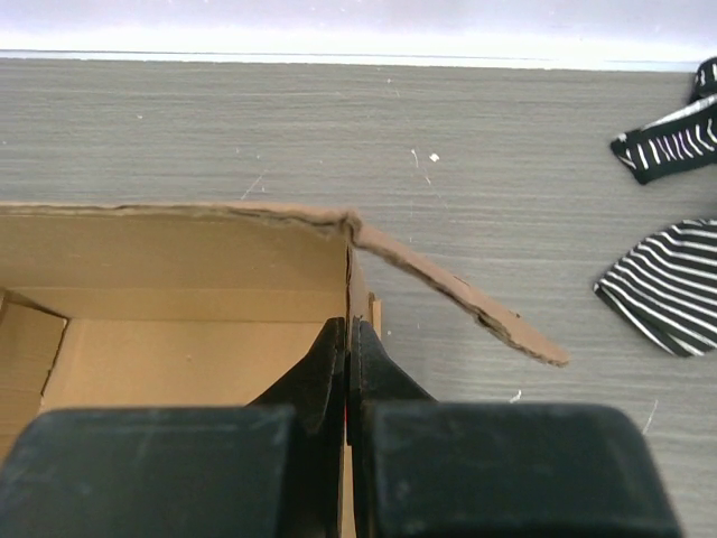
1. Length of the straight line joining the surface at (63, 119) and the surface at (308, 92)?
24.2 cm
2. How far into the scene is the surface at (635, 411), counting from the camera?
30.7 cm
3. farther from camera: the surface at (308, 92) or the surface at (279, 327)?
The surface at (308, 92)
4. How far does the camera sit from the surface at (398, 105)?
40.9 cm
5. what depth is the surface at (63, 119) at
42.6 cm
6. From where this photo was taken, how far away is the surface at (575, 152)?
38.1 cm
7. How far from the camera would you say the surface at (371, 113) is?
40.8 cm
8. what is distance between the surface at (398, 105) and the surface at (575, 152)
16.3 cm
